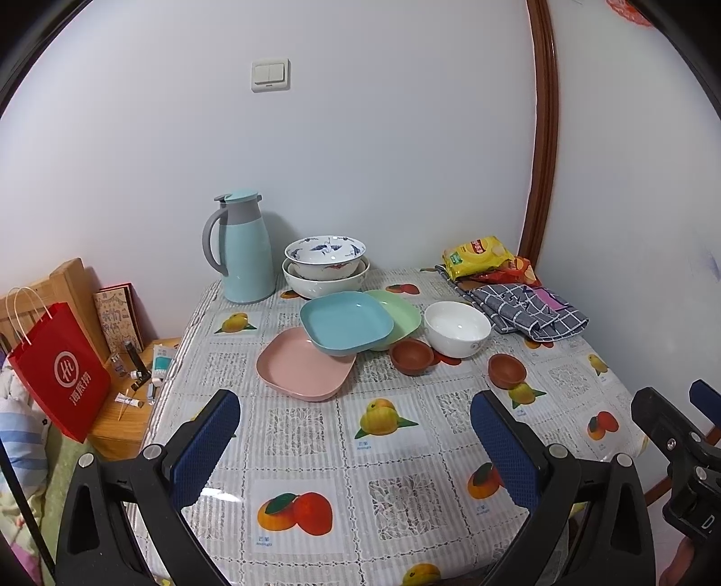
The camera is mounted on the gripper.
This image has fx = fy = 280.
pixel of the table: (316, 451)
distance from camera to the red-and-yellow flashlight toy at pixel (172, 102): can't see any red-and-yellow flashlight toy
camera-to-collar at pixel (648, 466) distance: not in the image
